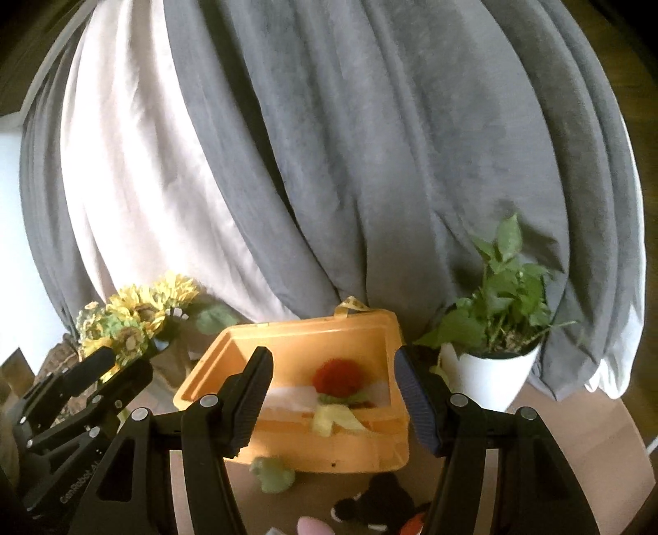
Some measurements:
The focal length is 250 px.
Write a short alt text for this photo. Black gripper jaws reach toward an orange bin on a table, with yellow flowers, a potted plant and draped grey fabric behind it.
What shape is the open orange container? Roughly rectangular
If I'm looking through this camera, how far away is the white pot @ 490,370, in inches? about 8.7 inches
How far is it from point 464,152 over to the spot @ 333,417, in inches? about 13.6 inches
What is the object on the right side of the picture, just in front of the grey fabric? It is a leafy green plant in a white pot.
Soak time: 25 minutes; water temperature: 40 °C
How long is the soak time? 25 minutes
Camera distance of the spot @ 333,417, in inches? about 8.2 inches
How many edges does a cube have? A cube has 12 edges.
